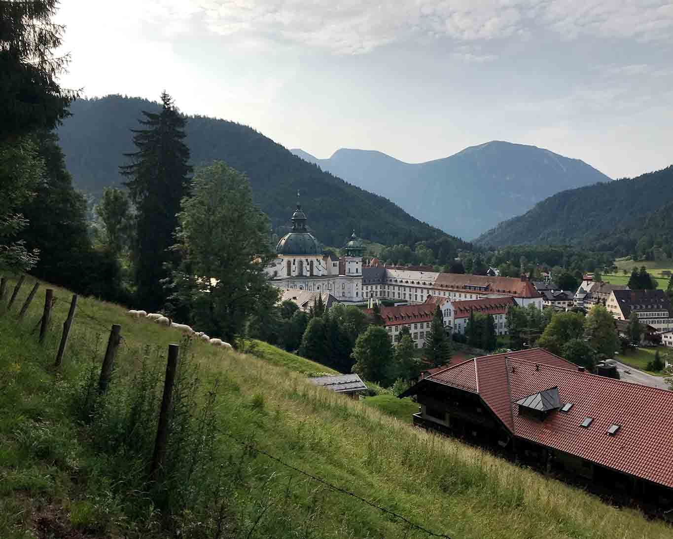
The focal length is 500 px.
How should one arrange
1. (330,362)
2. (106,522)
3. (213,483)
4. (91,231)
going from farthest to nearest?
1. (330,362)
2. (91,231)
3. (213,483)
4. (106,522)

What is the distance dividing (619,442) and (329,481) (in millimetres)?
16015

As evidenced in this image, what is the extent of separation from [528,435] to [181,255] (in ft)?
68.2

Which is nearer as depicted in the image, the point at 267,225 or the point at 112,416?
the point at 112,416

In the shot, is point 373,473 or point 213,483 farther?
point 373,473

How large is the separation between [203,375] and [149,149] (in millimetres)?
24007

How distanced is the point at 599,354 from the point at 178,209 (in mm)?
59449

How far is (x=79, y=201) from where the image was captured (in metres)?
30.6

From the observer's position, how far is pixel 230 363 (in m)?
15.9

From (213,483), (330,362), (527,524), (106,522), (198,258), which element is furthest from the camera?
(330,362)

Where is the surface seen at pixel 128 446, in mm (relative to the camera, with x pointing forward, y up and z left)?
(6352, -2260, 2653)

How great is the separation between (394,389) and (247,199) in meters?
27.0

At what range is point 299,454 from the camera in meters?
8.92

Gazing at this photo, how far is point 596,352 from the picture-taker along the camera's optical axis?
211 ft

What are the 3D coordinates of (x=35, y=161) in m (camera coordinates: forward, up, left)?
(16.17, 3.50, 9.76)

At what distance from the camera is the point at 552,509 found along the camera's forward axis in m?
10.2

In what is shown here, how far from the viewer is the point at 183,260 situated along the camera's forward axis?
26.7 meters

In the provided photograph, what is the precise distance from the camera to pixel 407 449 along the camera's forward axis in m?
11.4

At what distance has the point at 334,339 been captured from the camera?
63719 millimetres

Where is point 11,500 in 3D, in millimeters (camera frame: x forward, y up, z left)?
(4918, -2276, 3213)

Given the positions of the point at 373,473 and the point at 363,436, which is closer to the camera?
the point at 373,473

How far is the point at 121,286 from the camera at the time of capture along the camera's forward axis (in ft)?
98.8

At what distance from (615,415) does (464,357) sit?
58400 mm
